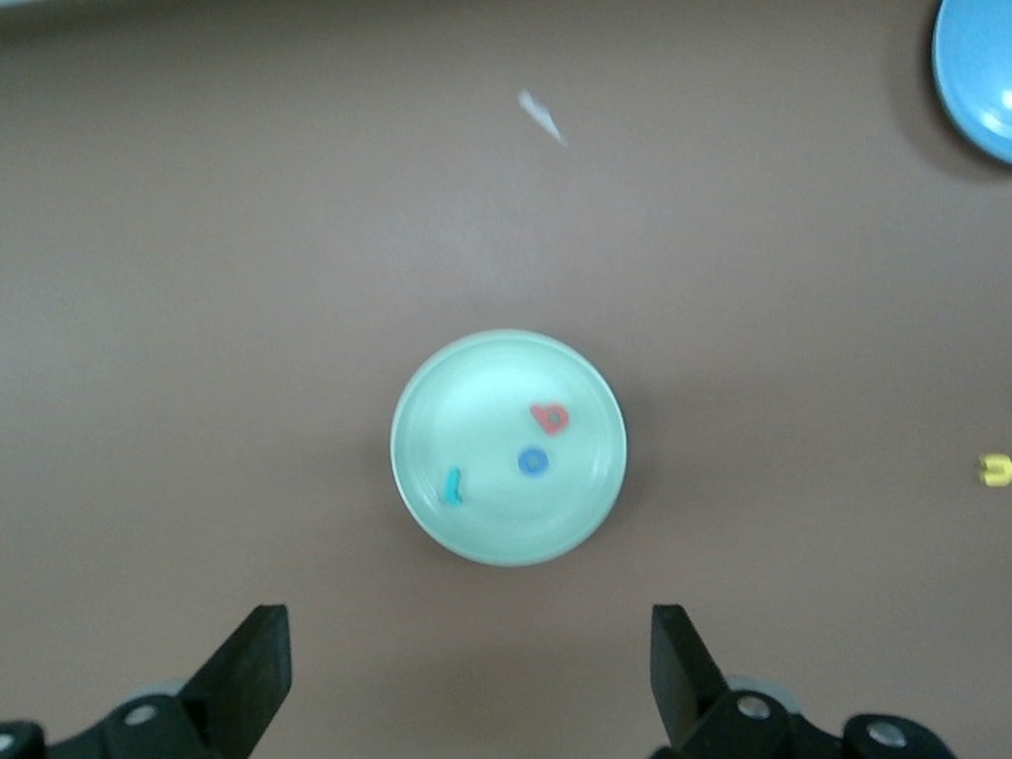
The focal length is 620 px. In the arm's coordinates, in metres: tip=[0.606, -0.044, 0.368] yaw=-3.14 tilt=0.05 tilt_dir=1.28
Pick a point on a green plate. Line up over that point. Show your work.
Green plate: pixel (508, 438)
Spot straight below the gripper: (505, 398)
Error right in the image ≈ 0.001 m
Error up in the image ≈ -0.036 m
Image right, in the arm's axes = (cos(yaw), sin(yaw)) = (cos(-3.14), sin(-3.14)) = (-1.000, -0.002)
Image up, in the arm's axes = (-sin(yaw), cos(yaw)) = (0.002, -1.000)
Move = error right * image right + error up * image up = 0.001 * (-1.000, -0.002) + (-0.036) * (0.002, -1.000) = (-0.001, 0.036) m
New position = tip + move = (0.606, -0.044) + (-0.001, 0.036) = (0.605, -0.008) m
Length of the move = sqrt((-0.001)^2 + 0.036^2) = 0.036 m
Already lined up (within 0.02 m)? 0.036 >= 0.02, so no
